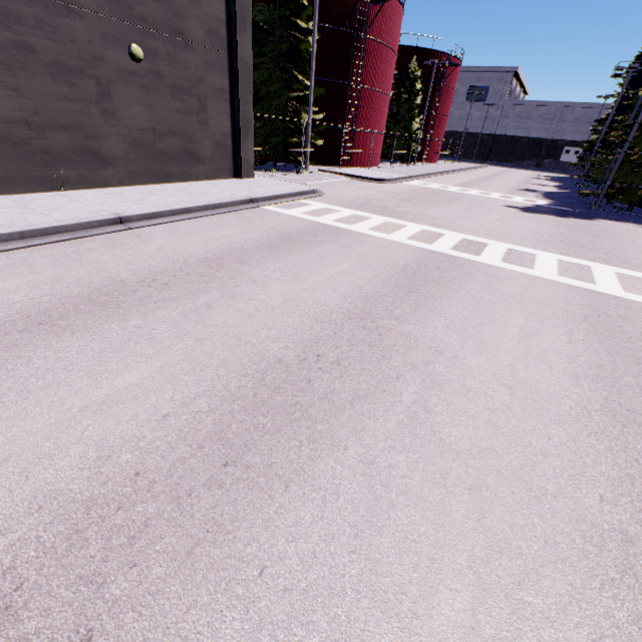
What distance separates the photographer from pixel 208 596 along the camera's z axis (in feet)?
6.97

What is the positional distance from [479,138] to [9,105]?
77.9 meters

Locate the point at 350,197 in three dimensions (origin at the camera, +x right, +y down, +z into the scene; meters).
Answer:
(1.49, -6.24, 16.16)

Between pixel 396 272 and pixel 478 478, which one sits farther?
pixel 396 272

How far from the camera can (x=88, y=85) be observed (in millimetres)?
10234

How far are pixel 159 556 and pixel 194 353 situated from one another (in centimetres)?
243

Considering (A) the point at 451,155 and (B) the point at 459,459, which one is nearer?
(B) the point at 459,459

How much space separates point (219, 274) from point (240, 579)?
540cm

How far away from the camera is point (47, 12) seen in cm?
895

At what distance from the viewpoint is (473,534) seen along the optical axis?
262 centimetres

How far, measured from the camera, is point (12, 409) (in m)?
3.27

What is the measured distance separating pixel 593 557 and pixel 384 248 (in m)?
7.72

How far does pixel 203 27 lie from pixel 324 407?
629 inches

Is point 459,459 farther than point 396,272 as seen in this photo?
No

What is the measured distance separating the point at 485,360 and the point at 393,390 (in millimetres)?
1717

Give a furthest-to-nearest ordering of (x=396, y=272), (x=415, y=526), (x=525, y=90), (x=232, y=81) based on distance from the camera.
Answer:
(x=525, y=90), (x=232, y=81), (x=396, y=272), (x=415, y=526)

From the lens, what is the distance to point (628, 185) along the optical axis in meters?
18.6

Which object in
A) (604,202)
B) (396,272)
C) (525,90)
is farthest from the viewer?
(525,90)

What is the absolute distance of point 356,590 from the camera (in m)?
2.22

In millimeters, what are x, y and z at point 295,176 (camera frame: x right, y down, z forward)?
(-1639, -9285, 20562)

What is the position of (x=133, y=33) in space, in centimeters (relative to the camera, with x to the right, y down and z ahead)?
(-627, -963, 1076)

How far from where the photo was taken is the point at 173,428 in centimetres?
324

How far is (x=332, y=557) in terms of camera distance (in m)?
2.38
